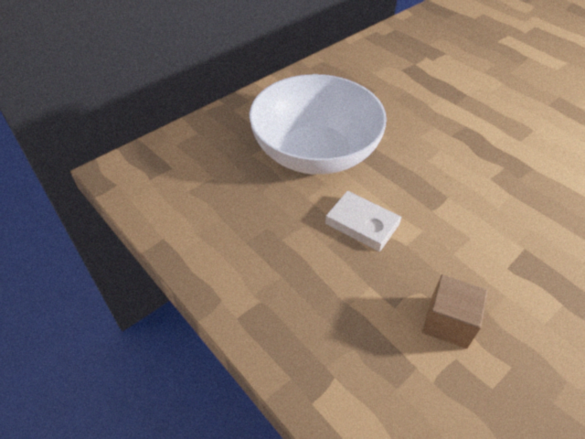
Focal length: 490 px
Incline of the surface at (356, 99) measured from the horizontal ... 69°
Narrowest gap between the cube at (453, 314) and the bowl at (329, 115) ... 5.9 in
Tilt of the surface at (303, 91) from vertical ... 23°
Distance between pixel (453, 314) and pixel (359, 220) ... 5.4 in
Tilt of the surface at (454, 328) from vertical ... 0°
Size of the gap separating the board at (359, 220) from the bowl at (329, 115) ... 0.9 in
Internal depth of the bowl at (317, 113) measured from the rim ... 1.9 in
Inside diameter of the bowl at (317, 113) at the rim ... 5.7 in
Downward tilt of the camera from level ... 50°
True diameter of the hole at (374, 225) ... 0.7 in
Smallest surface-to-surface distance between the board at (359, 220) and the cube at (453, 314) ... 2.6 in
